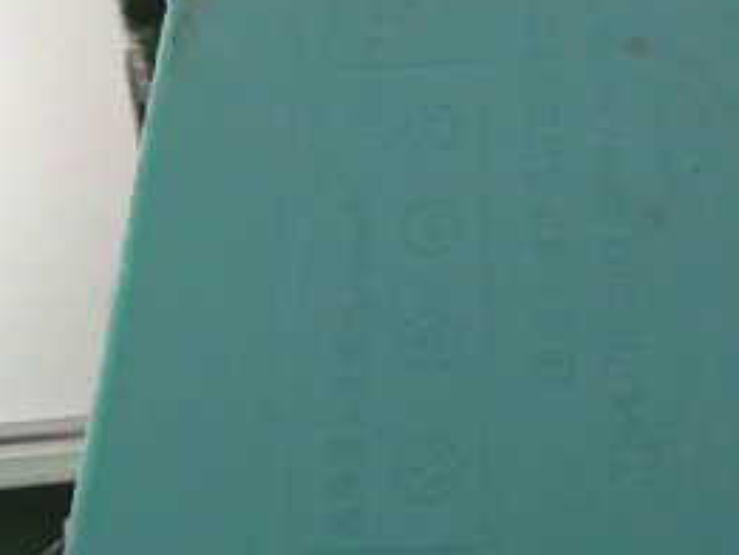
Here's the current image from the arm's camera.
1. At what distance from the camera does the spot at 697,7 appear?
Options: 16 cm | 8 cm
8 cm
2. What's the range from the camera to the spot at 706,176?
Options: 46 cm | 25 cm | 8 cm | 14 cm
8 cm
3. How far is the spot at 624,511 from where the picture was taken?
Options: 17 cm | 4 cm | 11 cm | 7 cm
7 cm
